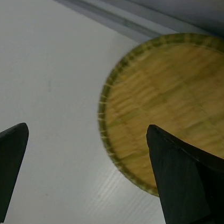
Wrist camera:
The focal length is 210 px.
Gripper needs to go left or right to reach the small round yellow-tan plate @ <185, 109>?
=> right
